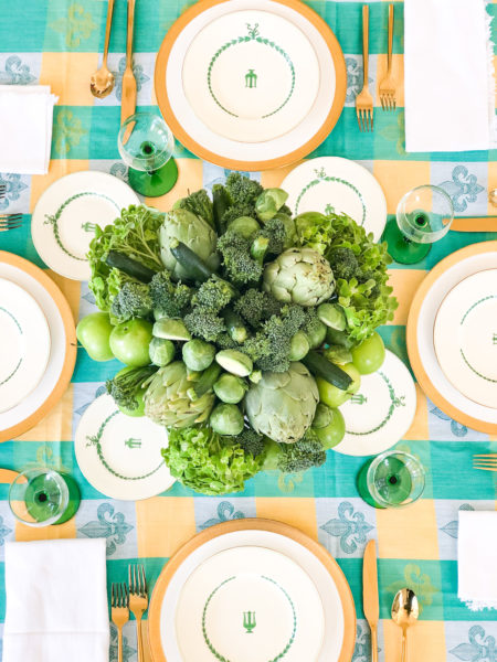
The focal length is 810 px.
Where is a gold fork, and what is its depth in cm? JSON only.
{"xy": [365, 92], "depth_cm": 141.8}
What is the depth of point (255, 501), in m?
1.356
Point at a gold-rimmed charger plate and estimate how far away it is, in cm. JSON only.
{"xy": [221, 543], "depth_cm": 131.7}
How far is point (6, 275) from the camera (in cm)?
136.6
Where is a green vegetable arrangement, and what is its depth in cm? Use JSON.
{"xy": [240, 328], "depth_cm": 101.4}
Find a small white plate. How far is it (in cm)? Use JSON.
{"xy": [251, 75], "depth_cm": 140.5}
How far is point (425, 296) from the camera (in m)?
1.360
